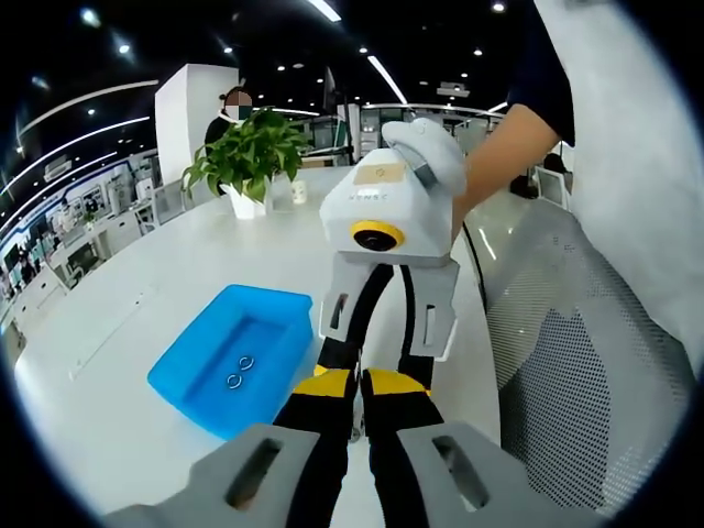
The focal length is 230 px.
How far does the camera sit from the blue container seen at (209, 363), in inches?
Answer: Roughly 8.3 inches from the viewpoint.
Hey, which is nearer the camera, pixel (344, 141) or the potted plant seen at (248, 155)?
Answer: Closer: the potted plant seen at (248, 155)
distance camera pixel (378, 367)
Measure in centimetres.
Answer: Around 21.7 centimetres.
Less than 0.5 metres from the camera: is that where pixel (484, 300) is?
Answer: yes
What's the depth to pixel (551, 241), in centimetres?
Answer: Approximately 21.0 centimetres.
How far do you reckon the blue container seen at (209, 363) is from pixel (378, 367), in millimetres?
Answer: Looks like 191 millimetres.
